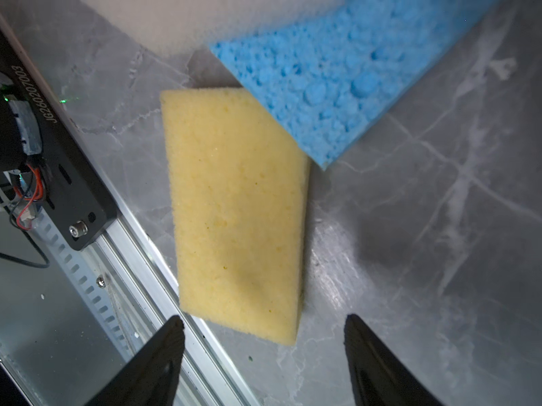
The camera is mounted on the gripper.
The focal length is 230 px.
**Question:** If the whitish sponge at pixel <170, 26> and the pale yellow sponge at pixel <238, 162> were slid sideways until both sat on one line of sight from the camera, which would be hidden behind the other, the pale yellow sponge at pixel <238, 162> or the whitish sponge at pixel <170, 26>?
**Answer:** The pale yellow sponge

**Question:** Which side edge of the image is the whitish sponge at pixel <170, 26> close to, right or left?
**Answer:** Left

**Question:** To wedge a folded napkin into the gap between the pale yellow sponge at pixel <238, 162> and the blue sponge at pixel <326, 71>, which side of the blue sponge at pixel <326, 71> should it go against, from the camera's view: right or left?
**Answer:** Left

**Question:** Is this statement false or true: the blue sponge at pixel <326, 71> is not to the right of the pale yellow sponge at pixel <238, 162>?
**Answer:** False

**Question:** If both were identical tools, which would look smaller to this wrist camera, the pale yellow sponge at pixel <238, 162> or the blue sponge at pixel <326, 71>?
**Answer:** The pale yellow sponge

